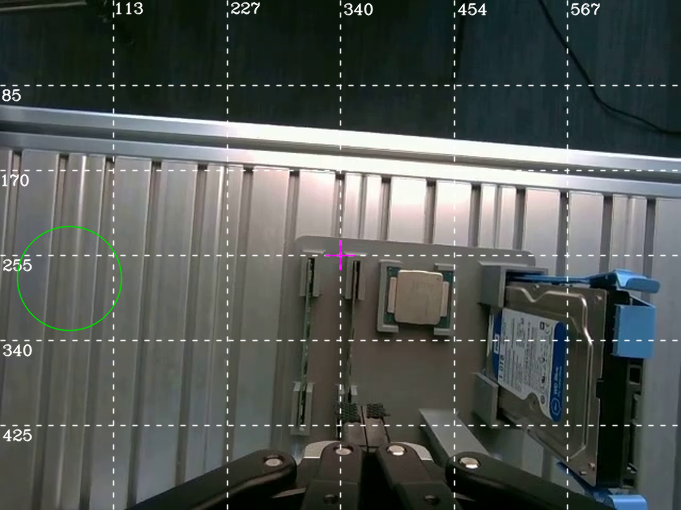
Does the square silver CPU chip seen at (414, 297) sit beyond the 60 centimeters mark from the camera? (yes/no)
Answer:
no
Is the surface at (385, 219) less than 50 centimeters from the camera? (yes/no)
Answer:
yes
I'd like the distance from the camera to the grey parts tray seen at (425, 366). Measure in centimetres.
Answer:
35.5 centimeters
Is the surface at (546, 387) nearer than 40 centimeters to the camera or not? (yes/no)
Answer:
yes
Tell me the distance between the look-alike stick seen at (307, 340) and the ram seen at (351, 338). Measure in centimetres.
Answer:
3.7 centimeters
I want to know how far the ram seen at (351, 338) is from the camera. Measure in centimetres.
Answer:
34.7 centimeters
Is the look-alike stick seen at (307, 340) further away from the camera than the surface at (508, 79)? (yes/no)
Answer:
no
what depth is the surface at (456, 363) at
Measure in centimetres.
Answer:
35.6 centimeters
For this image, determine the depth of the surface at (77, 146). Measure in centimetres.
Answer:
35.6 centimeters
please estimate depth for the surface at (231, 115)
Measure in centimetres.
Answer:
120.0 centimeters
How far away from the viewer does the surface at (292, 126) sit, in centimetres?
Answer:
121.3 centimeters
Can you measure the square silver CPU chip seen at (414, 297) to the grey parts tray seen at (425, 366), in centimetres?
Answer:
6.3 centimeters
